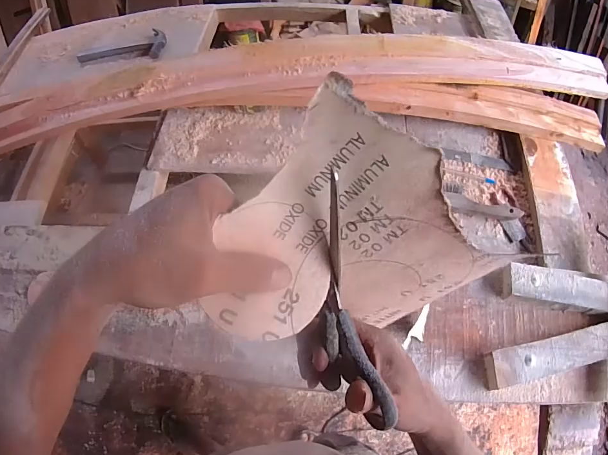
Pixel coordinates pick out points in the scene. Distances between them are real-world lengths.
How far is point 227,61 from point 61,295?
63.8cm

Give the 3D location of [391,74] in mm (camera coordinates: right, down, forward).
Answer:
(172, -299, 717)

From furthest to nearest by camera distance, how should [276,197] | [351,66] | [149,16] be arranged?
[149,16] → [351,66] → [276,197]

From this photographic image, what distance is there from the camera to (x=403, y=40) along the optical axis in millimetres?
715

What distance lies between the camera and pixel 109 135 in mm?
1685

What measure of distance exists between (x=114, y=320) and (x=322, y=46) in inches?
24.03

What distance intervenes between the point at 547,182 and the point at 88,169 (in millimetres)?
1792

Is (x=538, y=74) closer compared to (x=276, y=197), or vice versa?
(x=276, y=197)

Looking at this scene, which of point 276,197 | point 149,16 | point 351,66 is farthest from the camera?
point 149,16

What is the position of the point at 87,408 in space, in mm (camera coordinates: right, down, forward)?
(-787, 649, 1180)

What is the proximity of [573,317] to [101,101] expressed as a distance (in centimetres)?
97.6

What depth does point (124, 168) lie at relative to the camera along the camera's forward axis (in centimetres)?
179.0

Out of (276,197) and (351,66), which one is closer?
(276,197)

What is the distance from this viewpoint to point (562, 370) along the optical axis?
1.625 ft

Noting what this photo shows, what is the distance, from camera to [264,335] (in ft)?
0.764

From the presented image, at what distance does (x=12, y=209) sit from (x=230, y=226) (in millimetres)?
737

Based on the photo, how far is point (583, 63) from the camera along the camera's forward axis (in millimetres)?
718

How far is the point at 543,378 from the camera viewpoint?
1.696 feet

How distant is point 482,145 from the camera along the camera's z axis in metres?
0.771

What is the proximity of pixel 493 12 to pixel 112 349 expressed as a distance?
126.3 centimetres

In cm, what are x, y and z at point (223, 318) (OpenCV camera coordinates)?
(-4.8, 5.5, 23.0)

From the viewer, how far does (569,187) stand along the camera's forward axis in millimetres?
698
